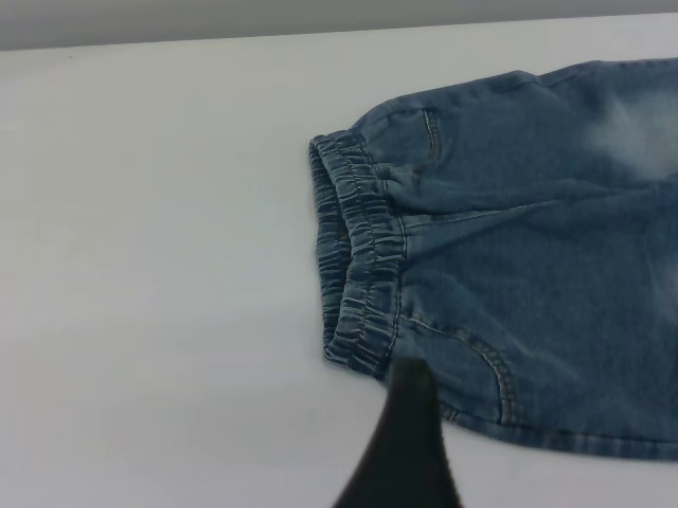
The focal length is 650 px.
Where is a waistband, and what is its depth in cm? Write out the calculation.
Position in the image: (360, 266)
Edge pixels: (316, 257), (405, 251)
Size in pixels = sqrt((405 - 316)^2 + (257 - 251)^2) = 89 px
Real size ≈ 7.1 cm
Depth = focal length * real size / size in pixels = 650 * 7.1 / 89 = 51.9 cm
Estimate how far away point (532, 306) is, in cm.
49.1
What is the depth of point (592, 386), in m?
0.453
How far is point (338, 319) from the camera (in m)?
0.481
